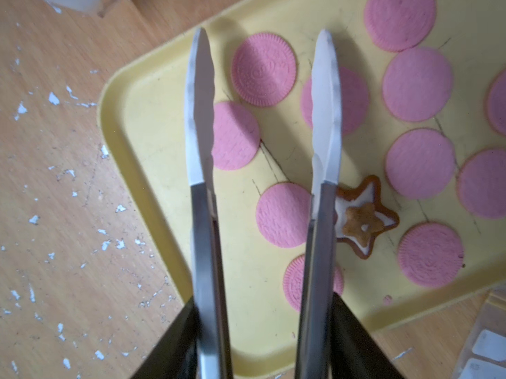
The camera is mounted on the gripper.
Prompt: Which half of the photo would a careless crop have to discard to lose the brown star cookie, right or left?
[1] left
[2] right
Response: [2]

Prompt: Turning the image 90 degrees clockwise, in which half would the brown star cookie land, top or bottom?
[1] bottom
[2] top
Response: [1]

